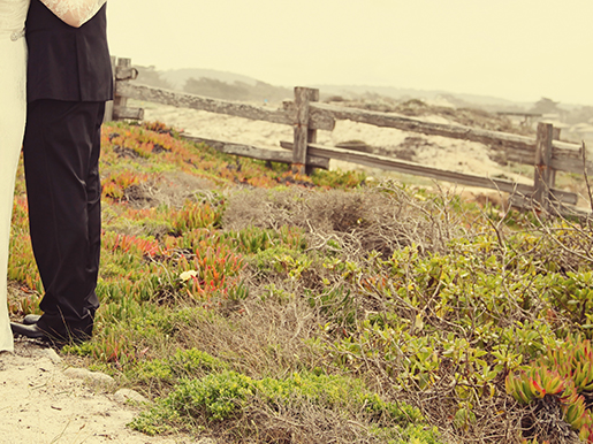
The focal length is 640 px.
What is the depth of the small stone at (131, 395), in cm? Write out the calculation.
Endpoints: (112, 395), (148, 400)
Real size ≈ 16.8 cm
Size in the image = sqrt((148 - 112)^2 + (400 - 395)^2) = 36 px
Depth = focal length * real size / size in the image = 640 * 16.8 / 36 = 298.7 cm
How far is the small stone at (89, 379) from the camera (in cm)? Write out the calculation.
Endpoints: (66, 368), (115, 386)
Real size ≈ 25.7 cm
Size in the image = sqrt((115 - 66)^2 + (386 - 368)^2) = 52 px
Depth = focal length * real size / size in the image = 640 * 25.7 / 52 = 316.3 cm
